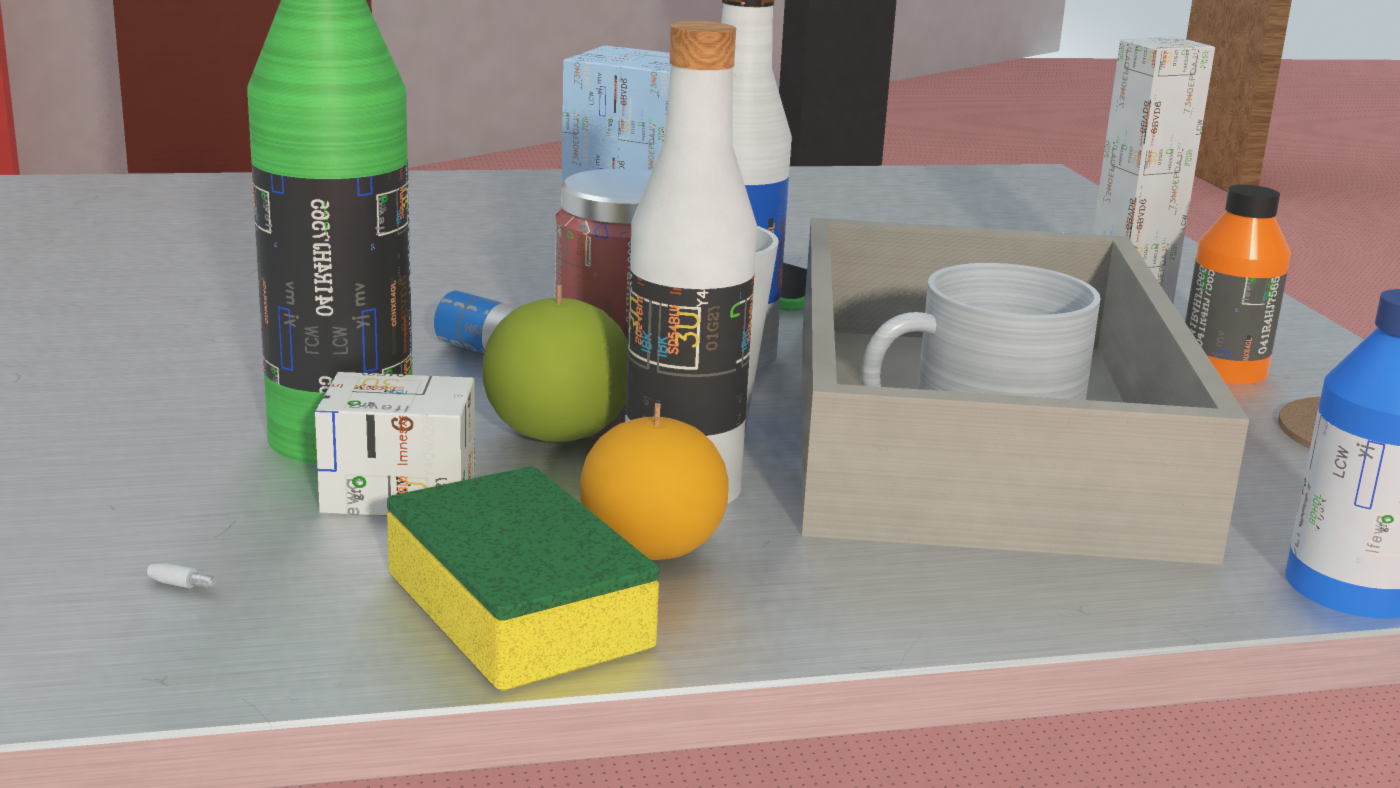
The 3D distance between the spot at pixel (8, 151) and the bottle at pixel (694, 256) comes to 99 inches.
Between the plug at pixel (180, 576) and the spot at pixel (275, 388), the lens is nearest to the plug at pixel (180, 576).
The box at pixel (391, 438) sits 30 inches from the camera.
The plug at pixel (180, 576) and the box at pixel (391, 438) sit about 5 inches from each other.
The direct distance between the sponge at pixel (522, 575) and the spot at pixel (275, 388) works out to 9 inches.
The depth at the bottle at pixel (694, 256) is 30 inches.
